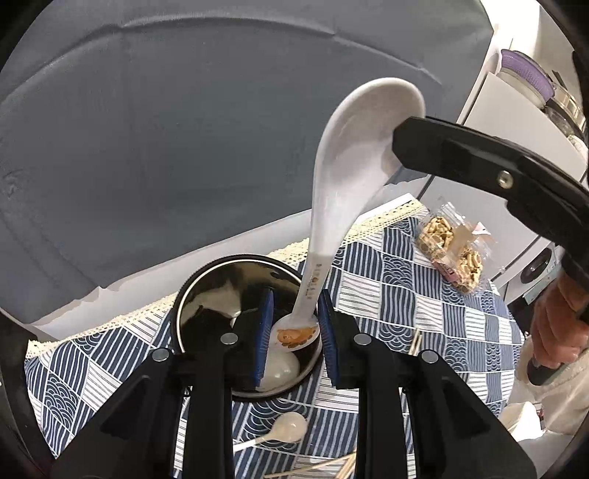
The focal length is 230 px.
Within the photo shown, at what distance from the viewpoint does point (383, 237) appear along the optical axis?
0.444m

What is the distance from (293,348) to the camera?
5.08 inches

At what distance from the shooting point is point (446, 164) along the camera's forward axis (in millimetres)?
59

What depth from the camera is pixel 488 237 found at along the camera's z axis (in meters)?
0.307

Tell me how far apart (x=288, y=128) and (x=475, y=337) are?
51.8cm

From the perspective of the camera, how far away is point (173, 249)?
0.988 feet

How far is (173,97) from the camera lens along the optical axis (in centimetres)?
15.2

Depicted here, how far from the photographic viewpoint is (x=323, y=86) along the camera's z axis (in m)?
0.227

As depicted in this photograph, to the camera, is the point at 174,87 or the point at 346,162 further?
the point at 174,87

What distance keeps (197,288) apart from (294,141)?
22.0cm

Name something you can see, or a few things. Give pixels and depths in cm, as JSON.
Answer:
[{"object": "blue-and-white checked tablecloth", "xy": [405, 295], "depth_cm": 36.5}, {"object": "snack packet", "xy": [449, 251], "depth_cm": 41.9}, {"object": "white ceramic spoon", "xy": [342, 177], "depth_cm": 7.7}, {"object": "grey backdrop", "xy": [184, 147], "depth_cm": 20.0}, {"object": "small pale spoon", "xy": [291, 427], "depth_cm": 20.4}, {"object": "steel cup", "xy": [206, 295], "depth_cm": 15.7}]

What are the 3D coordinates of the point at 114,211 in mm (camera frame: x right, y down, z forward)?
(-200, -32, 195)

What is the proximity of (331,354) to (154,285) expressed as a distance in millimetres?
312

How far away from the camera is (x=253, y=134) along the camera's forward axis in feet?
0.778

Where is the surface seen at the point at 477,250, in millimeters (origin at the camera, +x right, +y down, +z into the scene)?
(454, 25, 425)

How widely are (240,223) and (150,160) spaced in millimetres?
182

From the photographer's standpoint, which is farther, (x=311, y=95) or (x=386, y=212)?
(x=386, y=212)

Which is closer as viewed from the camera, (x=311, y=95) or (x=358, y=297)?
(x=311, y=95)
